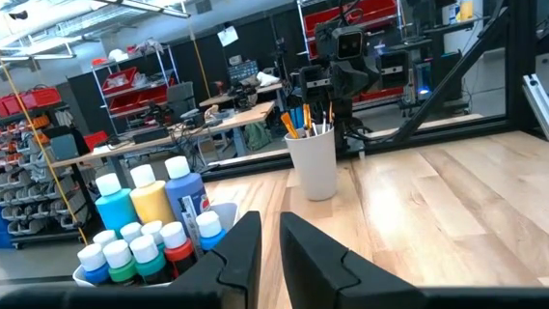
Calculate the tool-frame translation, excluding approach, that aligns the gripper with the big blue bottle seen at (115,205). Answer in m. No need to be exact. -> left: 0.18 / down: 0.12
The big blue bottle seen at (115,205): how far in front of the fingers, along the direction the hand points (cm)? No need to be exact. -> 27
